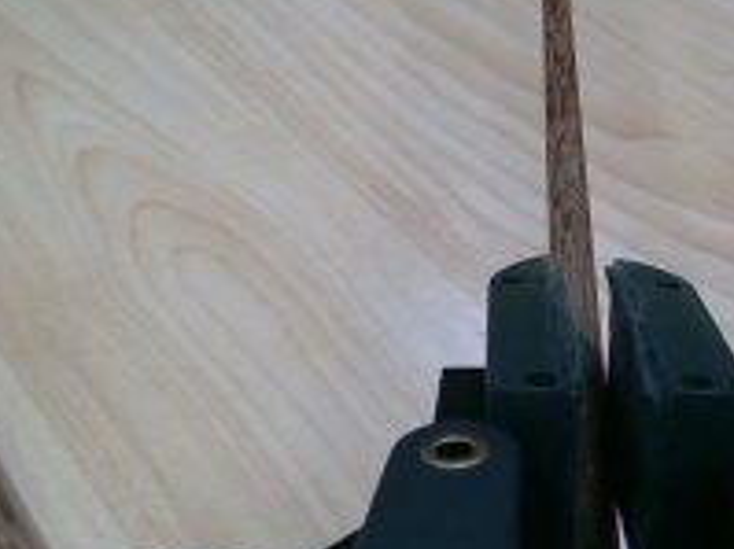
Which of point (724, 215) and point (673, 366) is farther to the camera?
point (724, 215)

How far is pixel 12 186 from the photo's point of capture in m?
0.24

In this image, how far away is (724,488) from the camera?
0.07 metres

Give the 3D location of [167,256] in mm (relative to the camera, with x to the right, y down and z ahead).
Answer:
(-49, -4, 214)

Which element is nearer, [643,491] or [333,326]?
[643,491]

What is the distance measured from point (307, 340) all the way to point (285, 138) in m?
0.07

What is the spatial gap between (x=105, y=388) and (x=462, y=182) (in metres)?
0.10

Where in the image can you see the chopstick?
(569, 171)

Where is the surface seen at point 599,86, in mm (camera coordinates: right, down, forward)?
(72, -59, 243)

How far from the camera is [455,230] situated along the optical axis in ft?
0.69

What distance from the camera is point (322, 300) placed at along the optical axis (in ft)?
0.65

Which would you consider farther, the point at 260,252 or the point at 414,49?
the point at 414,49

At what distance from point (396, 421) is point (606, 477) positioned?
90 millimetres

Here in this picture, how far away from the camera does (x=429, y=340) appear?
0.615 ft

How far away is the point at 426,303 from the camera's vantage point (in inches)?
7.66

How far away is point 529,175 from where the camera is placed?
220 millimetres

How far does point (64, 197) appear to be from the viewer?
23.3cm

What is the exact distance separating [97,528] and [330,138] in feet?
0.40
